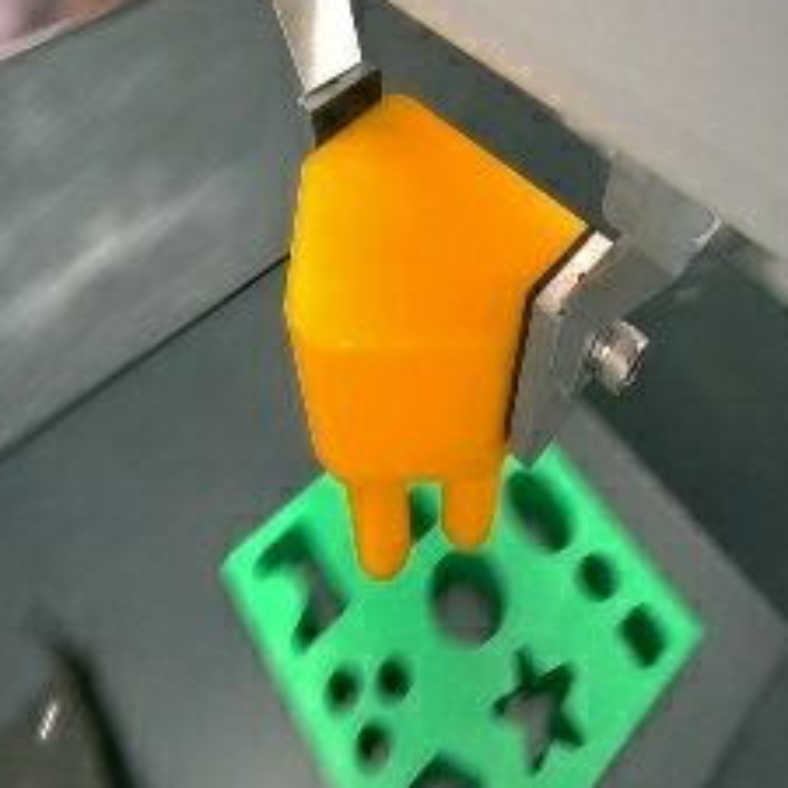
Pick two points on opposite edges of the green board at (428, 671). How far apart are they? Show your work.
Actual size ≈ 23.0 cm
Endpoints: (320, 759), (614, 521)
Apparent size = √((614 − 320)² + (759 − 521)²) = 378 px
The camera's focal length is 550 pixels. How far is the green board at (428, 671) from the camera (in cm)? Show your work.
Distance = focal length × actual size / apparent size = 550 × 23.0 / 378 = 33.5 cm
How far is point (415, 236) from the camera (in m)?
0.12
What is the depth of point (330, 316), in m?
0.11
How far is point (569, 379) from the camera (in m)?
0.12
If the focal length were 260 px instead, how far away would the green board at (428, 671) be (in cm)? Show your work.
Distance = focal length × actual size / apparent size = 260 × 23.0 / 378 = 15.8 cm
